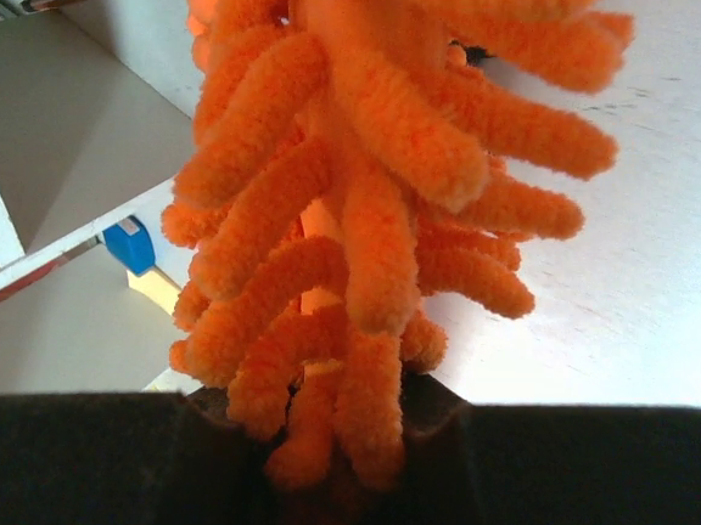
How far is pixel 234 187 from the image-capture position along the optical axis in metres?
0.071

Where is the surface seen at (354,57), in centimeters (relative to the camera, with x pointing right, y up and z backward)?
(0.1, 3.2, -7.6)

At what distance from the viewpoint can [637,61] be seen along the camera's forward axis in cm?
13.2

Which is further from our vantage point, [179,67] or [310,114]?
[179,67]

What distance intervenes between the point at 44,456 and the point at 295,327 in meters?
0.056

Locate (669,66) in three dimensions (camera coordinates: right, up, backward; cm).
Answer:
(8.4, 5.2, -12.8)

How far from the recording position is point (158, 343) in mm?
446

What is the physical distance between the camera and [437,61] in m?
0.080

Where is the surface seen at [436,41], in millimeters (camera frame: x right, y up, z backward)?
(14, 36, -79)

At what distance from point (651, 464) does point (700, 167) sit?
137 mm

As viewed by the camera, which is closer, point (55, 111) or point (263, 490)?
point (263, 490)

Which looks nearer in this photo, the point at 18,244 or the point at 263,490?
the point at 263,490

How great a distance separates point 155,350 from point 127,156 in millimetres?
248

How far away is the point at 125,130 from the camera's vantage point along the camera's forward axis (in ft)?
0.836

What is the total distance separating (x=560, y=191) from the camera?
0.543 feet

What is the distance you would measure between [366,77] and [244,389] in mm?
53

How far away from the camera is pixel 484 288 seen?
3.70 inches

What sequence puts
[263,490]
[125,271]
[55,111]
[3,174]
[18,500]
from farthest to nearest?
[125,271]
[55,111]
[3,174]
[263,490]
[18,500]

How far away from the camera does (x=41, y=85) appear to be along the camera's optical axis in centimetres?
25.8

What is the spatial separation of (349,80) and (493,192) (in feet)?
0.099

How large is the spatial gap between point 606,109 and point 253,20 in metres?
0.108

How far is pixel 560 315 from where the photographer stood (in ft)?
0.639

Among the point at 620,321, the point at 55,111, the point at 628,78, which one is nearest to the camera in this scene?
the point at 628,78
